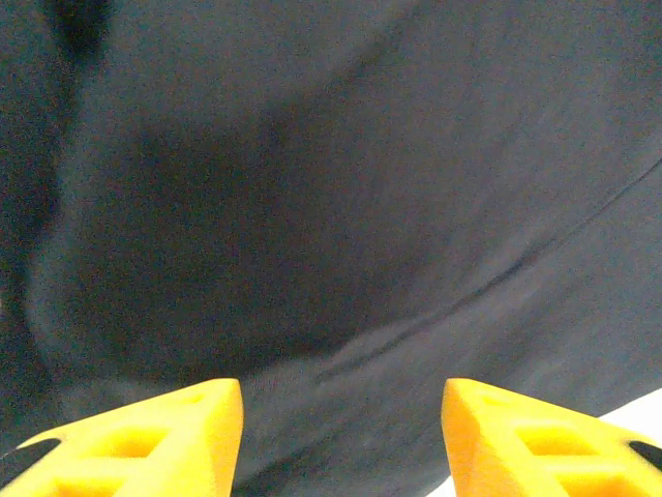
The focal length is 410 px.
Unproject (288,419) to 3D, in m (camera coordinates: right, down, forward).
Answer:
(-0.016, 0.058, 0.138)

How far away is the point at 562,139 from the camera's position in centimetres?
13.6

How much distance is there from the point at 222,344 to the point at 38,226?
2.34 inches

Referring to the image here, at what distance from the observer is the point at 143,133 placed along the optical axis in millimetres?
106

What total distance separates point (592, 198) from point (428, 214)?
0.064m

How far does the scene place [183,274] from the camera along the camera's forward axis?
11.7cm

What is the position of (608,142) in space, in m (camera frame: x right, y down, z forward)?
(0.096, -0.037, 0.141)

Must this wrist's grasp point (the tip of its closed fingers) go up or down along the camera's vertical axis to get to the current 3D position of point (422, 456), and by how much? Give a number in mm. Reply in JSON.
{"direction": "down", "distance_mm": 44}

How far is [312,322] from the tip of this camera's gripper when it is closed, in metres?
0.040

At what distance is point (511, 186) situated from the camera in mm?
136

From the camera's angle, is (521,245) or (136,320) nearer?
(136,320)

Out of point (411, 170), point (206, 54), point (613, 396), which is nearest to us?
point (206, 54)

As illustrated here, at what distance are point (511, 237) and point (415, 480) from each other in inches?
3.90

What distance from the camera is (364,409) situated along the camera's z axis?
144 mm

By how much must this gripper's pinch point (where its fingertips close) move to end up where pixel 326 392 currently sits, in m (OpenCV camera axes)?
(-0.005, 0.014, 0.044)

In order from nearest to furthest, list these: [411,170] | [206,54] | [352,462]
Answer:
[206,54] → [411,170] → [352,462]

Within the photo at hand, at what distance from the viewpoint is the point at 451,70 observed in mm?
122

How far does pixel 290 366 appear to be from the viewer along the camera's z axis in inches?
5.19

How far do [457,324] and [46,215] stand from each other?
5.16 inches

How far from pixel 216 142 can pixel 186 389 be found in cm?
6.3

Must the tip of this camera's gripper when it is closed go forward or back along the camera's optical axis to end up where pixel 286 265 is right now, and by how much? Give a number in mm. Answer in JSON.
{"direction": "forward", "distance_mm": 28}

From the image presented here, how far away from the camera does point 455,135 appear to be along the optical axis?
127 millimetres

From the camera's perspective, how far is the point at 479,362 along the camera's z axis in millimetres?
150

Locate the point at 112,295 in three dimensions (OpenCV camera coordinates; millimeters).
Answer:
(-63, 13, 114)

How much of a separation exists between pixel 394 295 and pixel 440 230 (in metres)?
0.026

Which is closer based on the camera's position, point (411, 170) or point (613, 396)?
point (411, 170)

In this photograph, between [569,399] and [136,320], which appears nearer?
[136,320]
